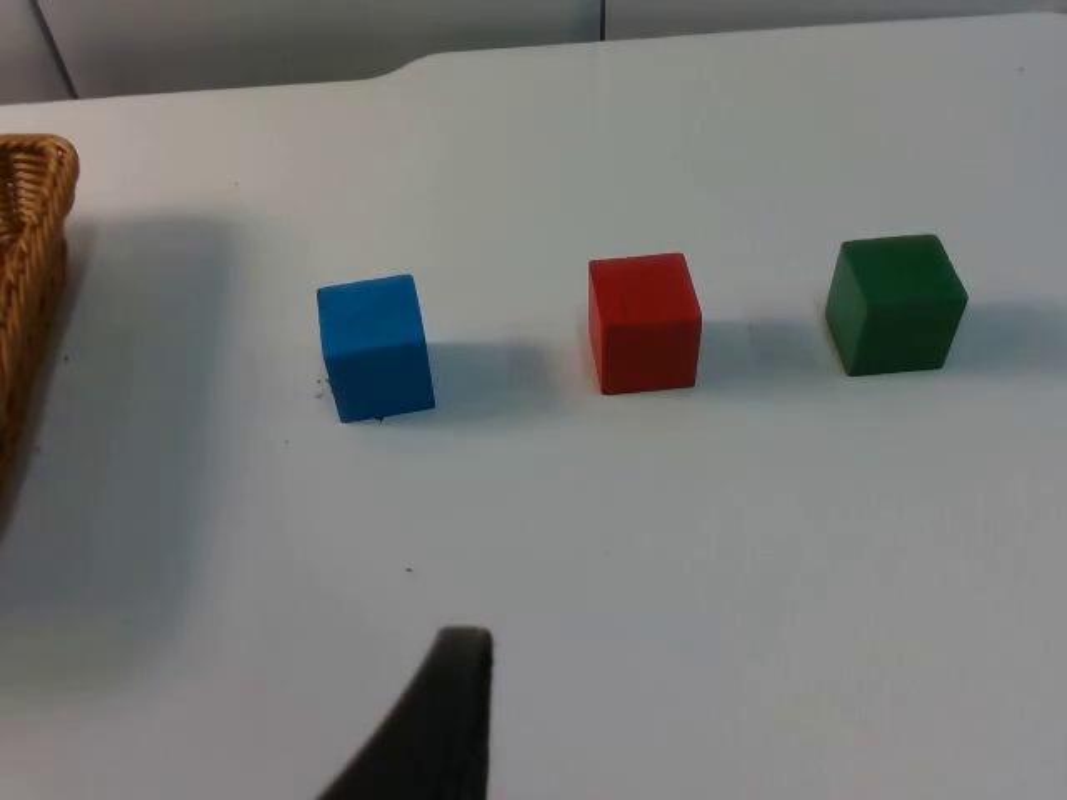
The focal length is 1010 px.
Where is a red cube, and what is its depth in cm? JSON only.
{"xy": [644, 320], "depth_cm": 49.1}
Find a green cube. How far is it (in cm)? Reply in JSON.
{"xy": [897, 304], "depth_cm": 48.4}
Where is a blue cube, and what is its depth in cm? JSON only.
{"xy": [375, 347], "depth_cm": 48.5}
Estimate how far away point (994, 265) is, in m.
0.582
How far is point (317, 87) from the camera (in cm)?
73.8
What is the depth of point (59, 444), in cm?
52.3
